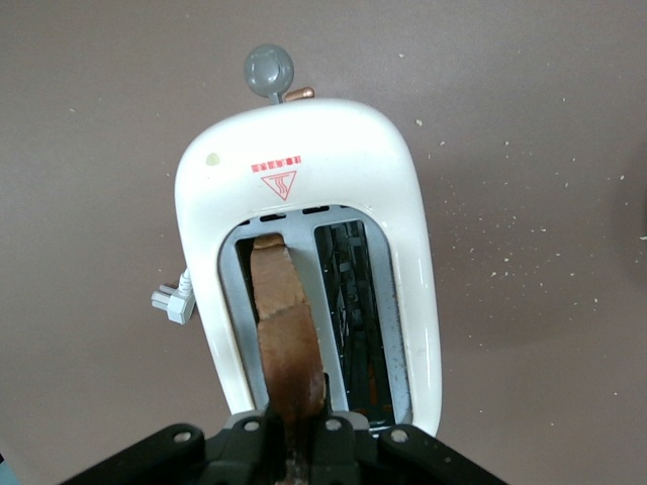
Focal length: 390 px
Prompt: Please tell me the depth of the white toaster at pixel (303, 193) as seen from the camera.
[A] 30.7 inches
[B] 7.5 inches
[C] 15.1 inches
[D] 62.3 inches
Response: B

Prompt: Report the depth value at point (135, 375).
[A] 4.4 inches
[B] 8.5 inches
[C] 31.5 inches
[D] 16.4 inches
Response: D

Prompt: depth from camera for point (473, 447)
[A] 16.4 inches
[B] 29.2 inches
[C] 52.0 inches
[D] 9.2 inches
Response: A

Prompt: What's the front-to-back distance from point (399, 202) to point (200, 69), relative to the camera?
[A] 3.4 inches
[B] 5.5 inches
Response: B

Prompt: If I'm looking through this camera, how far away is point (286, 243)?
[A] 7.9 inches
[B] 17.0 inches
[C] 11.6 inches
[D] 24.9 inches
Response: A

